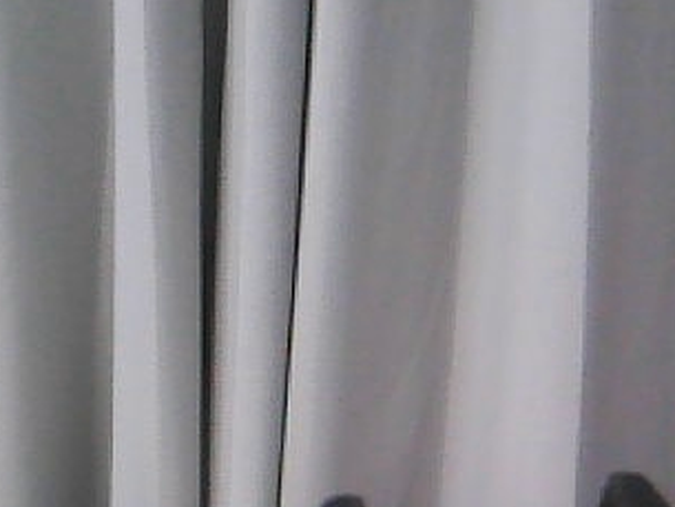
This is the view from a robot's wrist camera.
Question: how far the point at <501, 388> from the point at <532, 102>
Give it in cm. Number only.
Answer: 20.9

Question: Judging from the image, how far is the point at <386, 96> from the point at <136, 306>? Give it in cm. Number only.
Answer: 24.1

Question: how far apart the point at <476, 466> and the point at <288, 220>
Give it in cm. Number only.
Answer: 23.0

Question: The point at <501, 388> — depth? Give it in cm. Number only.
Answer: 79.2

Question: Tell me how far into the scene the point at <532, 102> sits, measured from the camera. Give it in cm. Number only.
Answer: 76.1

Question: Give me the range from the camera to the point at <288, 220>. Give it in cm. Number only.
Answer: 80.5

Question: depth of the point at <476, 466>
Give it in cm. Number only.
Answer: 80.9

